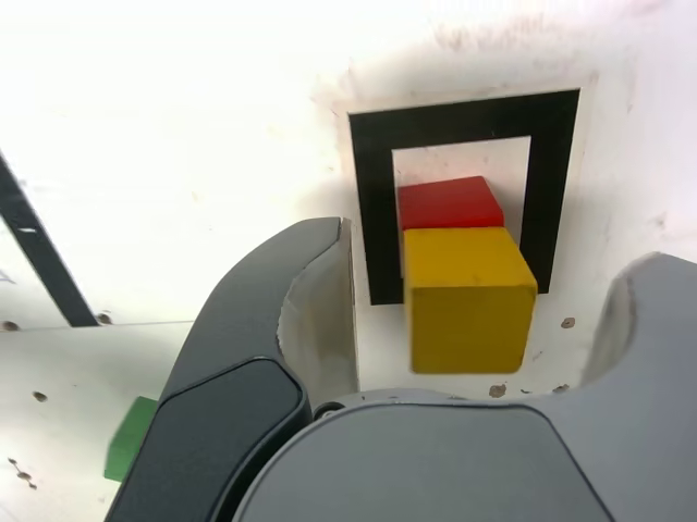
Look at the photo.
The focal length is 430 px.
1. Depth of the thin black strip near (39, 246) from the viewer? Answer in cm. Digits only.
23.3
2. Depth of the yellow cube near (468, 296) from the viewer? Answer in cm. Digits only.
13.5
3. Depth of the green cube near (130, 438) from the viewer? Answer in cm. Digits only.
27.2
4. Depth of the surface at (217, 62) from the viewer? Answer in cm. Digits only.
17.8
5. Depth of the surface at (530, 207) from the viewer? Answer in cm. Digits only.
20.5
